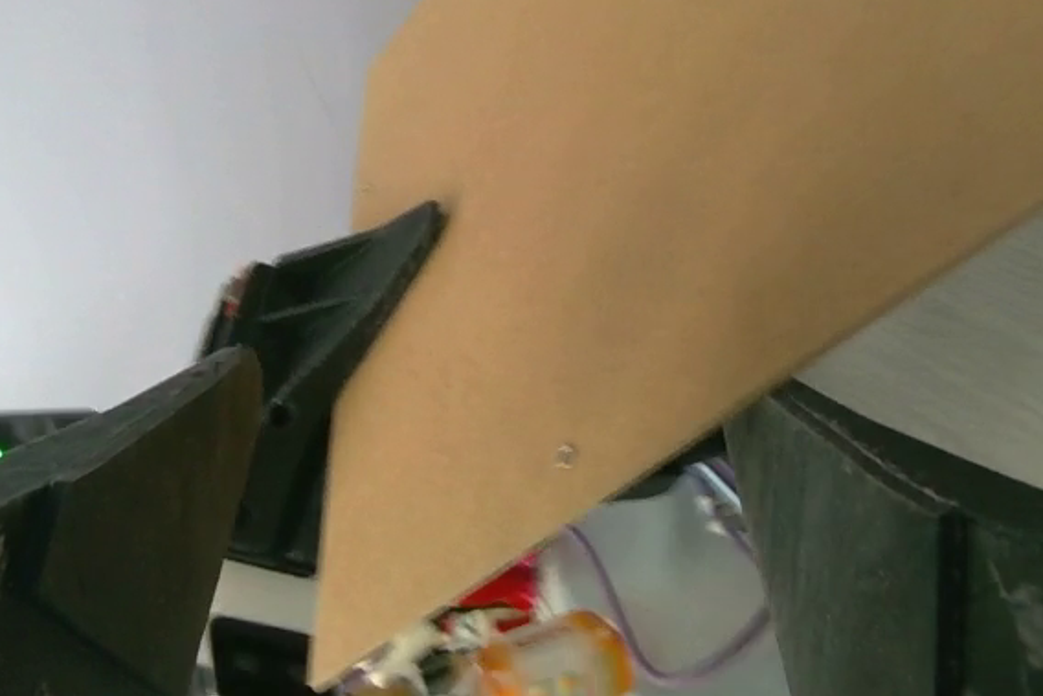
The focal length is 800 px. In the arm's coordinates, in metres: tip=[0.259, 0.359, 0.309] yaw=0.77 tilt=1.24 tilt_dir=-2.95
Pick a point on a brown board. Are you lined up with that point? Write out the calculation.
Brown board: pixel (781, 43)
Spot straight below the gripper: (611, 343)
Gap right in the image: about 0.001 m
Gap up in the image: about 0.057 m
Image right, in the arm's axes = (cos(yaw), sin(yaw)) = (cos(0.77), sin(0.77)) = (0.718, 0.696)
Image up, in the arm's axes = (-sin(yaw), cos(yaw)) = (-0.696, 0.718)
Move = gap right * image right + gap up * image up = 0.001 * (0.718, 0.696) + 0.057 * (-0.696, 0.718) = (-0.039, 0.042) m
New position = tip + move = (0.259, 0.359) + (-0.039, 0.042) = (0.220, 0.401) m
Length of the move = sqrt((-0.039)^2 + 0.042^2) = 0.057 m
Lined up (within 0.02 m)? 0.057 >= 0.02, so no
